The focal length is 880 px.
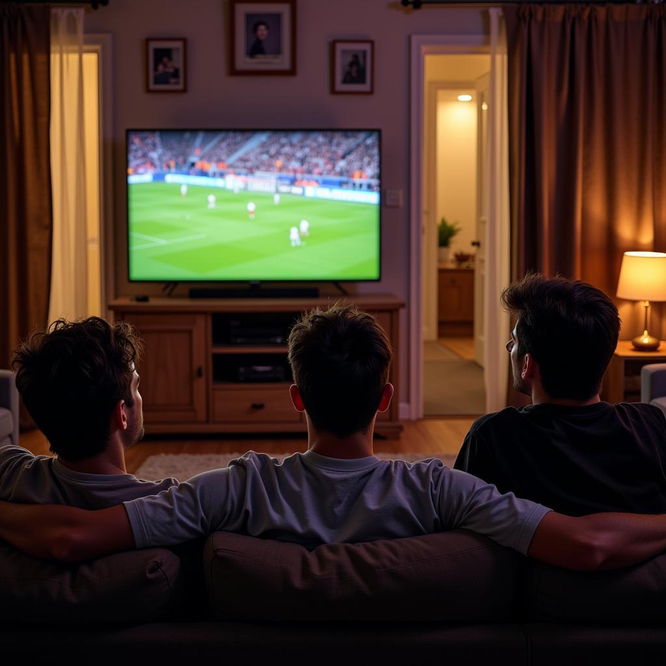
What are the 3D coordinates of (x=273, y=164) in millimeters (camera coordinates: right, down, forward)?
(-339, -958, 5016)

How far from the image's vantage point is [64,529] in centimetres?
111

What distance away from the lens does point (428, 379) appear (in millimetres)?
6574

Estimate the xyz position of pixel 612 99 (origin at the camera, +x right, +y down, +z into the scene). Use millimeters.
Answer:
(1587, -1322, 4992)

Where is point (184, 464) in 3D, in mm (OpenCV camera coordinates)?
(-722, 640, 4277)

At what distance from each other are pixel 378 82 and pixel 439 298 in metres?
3.85

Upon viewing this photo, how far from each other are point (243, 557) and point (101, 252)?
433 centimetres

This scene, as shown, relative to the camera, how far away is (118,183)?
16.9 feet

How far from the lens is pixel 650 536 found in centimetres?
114

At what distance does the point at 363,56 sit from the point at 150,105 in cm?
127

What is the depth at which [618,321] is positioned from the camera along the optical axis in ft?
5.14

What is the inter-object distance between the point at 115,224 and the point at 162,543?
4.27m

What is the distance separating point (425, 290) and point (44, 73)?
14.4 feet

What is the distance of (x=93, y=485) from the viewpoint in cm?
124

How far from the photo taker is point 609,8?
496cm

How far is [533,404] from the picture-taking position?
62.2 inches

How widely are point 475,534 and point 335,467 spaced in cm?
22

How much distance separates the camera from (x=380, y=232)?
5168mm
